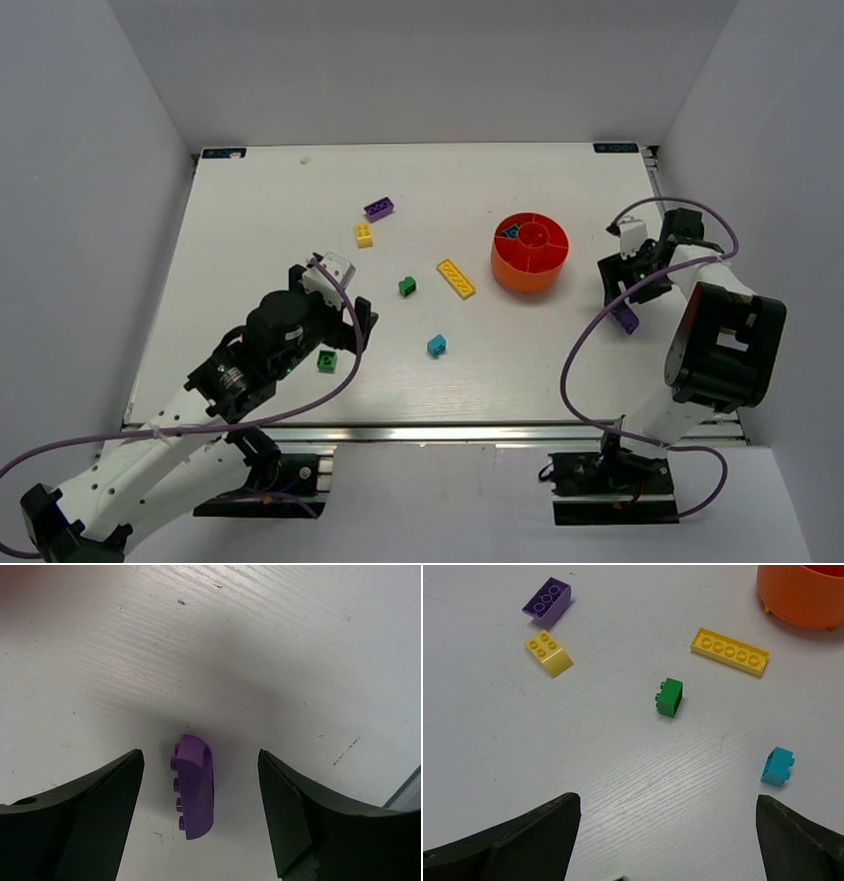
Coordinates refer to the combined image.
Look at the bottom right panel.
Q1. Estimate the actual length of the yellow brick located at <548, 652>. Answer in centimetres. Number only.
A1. 5.7

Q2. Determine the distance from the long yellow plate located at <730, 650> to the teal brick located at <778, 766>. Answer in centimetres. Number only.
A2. 16.7

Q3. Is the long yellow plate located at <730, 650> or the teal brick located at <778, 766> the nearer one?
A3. teal brick

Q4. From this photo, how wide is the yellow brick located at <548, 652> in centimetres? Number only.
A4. 3.1

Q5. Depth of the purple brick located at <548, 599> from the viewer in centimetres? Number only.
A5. 41.6

